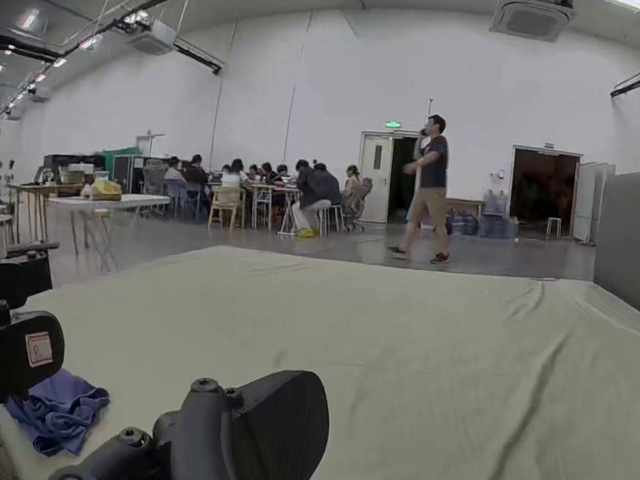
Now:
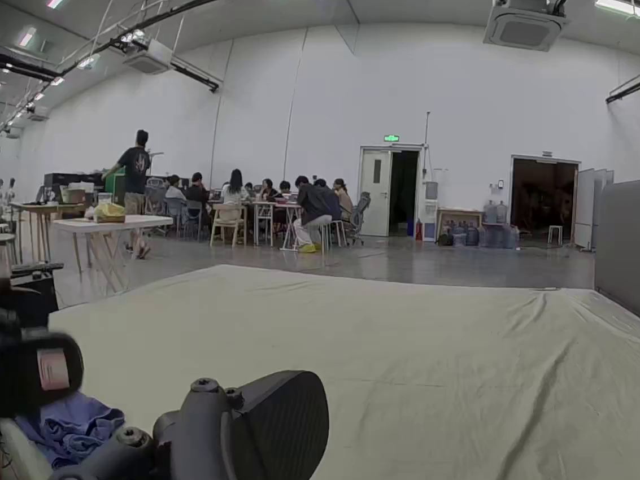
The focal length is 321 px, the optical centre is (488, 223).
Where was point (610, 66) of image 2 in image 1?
[616, 60]
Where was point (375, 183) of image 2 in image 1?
[376, 169]
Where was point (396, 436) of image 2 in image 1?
[389, 424]
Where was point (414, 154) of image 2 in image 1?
[415, 141]
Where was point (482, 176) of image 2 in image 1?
[483, 165]
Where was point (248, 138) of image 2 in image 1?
[249, 121]
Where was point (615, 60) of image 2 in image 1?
[622, 54]
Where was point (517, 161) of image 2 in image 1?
[519, 151]
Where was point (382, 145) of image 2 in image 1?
[384, 131]
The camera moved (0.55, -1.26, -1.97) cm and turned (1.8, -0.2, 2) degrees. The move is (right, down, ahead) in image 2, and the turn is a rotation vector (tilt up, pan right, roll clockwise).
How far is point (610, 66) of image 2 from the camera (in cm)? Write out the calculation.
Same point in image 1: (616, 60)
Lens distortion: too large to triangulate
Depth by eye ≈ 739.0 cm
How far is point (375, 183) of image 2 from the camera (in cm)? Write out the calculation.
Same point in image 1: (376, 169)
Lens distortion: small
Without the rotation = (376, 169) rotated by (-1.8, 0.2, -2) degrees = (376, 183)
Shift in x = 376 - 375 = 1 px, too small to triangulate
Depth by eye ≈ 705.8 cm
